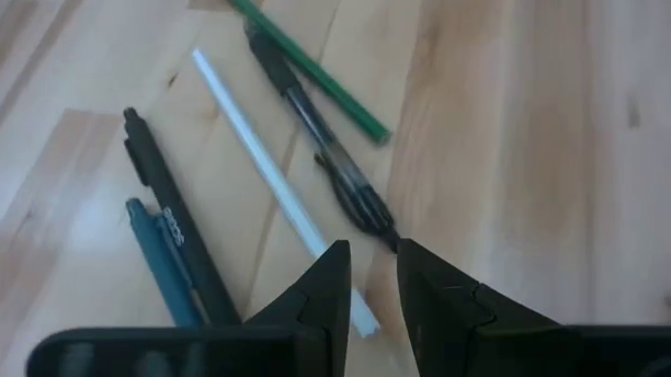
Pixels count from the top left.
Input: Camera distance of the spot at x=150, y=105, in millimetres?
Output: 183 millimetres
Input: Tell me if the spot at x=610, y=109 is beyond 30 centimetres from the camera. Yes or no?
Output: no
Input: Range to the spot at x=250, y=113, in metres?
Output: 0.172 metres
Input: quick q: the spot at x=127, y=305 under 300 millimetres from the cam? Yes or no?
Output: yes
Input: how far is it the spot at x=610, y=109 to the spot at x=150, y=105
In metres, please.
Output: 0.213 metres
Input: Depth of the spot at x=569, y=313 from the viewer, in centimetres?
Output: 12.0 centimetres
